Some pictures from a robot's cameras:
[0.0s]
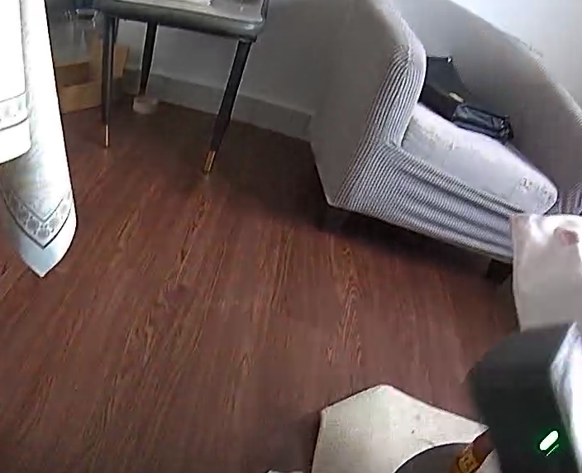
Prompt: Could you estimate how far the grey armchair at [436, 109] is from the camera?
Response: about 1300 mm

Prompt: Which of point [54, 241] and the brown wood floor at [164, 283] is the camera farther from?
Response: the brown wood floor at [164, 283]

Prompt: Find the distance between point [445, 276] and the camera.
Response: about 1338 mm

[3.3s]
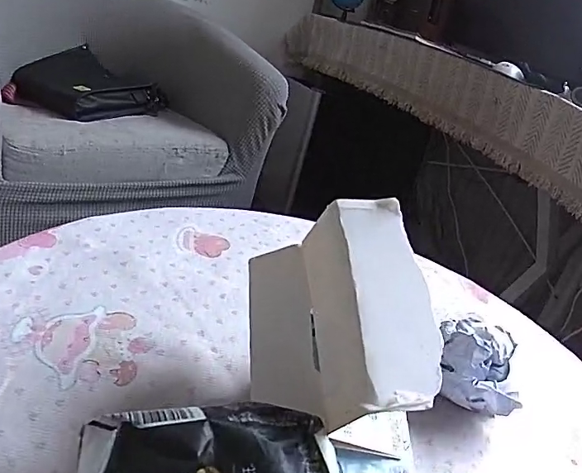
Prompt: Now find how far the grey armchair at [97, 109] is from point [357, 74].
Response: about 721 mm

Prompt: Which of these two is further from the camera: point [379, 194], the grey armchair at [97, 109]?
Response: point [379, 194]

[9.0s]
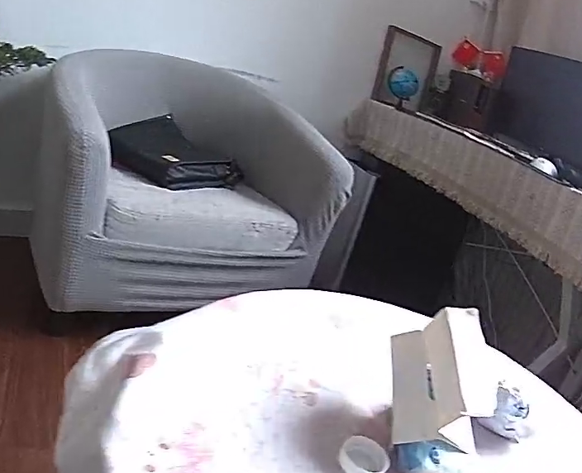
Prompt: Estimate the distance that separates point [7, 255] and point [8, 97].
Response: about 510 mm

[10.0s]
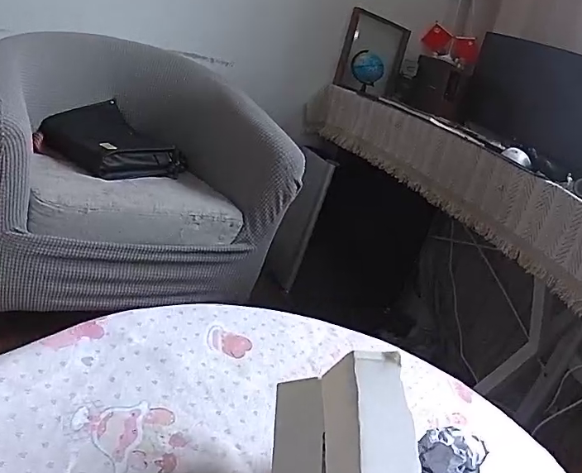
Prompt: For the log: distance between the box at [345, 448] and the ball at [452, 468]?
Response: about 112 mm

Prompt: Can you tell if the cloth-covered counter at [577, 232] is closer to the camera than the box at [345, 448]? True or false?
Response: false

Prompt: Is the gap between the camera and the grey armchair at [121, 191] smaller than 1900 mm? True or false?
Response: true

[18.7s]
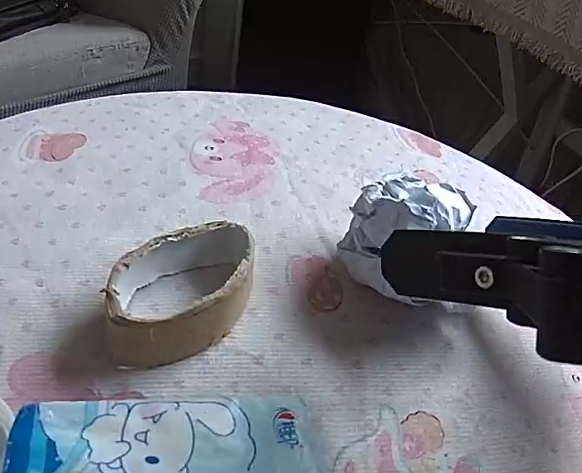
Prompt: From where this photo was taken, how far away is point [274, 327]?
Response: about 164 mm

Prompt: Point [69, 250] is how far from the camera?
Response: about 173 mm

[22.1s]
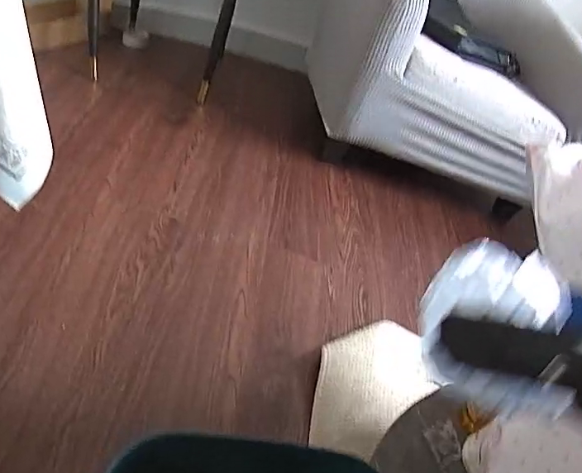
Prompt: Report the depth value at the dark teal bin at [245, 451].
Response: about 338 mm

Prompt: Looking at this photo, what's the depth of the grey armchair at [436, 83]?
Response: about 1047 mm

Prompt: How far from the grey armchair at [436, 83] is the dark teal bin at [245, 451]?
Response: about 932 mm

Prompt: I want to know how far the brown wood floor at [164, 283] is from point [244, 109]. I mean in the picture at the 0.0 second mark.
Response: about 969 mm

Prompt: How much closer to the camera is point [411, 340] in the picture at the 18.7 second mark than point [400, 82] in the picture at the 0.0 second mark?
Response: 843 mm

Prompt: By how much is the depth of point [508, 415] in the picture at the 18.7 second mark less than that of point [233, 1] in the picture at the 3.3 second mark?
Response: 1345 mm

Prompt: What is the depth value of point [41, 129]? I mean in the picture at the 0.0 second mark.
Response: about 391 mm

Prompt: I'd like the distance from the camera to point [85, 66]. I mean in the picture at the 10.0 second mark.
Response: about 1289 mm

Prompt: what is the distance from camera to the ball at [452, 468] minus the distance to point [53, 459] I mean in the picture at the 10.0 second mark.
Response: about 61 mm

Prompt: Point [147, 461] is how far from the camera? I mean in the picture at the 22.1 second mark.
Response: about 317 mm

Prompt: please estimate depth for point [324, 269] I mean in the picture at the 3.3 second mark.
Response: about 172 mm

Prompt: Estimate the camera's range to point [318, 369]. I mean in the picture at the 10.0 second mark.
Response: about 365 mm

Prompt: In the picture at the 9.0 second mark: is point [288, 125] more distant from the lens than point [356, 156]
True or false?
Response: false

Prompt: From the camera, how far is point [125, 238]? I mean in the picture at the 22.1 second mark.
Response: about 841 mm

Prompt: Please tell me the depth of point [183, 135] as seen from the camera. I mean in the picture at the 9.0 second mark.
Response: about 1496 mm

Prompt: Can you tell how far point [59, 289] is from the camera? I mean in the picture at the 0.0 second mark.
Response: about 841 mm

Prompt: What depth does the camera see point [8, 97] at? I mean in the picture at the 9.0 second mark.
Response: about 1364 mm

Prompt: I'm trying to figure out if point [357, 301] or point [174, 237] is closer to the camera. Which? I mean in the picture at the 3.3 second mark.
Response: point [357, 301]

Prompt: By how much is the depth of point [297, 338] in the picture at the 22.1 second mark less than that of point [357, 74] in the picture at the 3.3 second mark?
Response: 595 mm

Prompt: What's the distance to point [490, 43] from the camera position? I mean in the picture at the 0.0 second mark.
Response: about 1463 mm

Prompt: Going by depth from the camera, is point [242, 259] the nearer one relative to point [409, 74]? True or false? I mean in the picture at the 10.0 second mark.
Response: true

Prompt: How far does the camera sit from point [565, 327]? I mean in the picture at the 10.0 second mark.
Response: about 1186 mm

